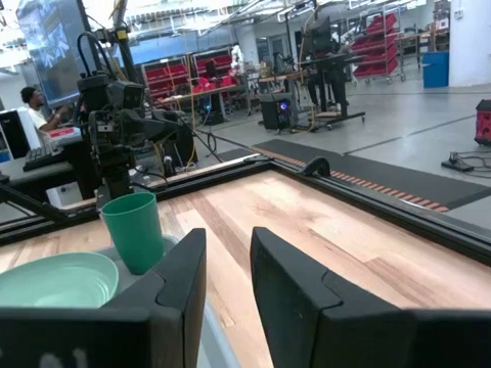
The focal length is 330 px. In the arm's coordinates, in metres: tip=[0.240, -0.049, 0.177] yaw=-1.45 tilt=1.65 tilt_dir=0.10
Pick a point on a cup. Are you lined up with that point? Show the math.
Cup: pixel (131, 230)
Where the gripper would land, going straight down: below the picture
Error right in the picture ≈ -0.129 m
Error up in the picture ≈ 0.323 m
Picture right, in the arm's axes = (cos(yaw), sin(yaw)) = (cos(-1.45), sin(-1.45)) = (0.121, -0.993)
Picture up, in the arm's axes = (-sin(yaw), cos(yaw)) = (0.993, 0.121)
Move = error right · picture right + error up · picture up = -0.129 · (0.121, -0.993) + 0.323 · (0.993, 0.121) = (0.305, 0.167) m
New position = tip + move = (0.240, -0.049) + (0.305, 0.167) = (0.545, 0.118) m
Distance to move = √(0.305² + 0.167²) = 0.348 m
Lined up (within 0.02 m)? 0.348 ≥ 0.02, so no
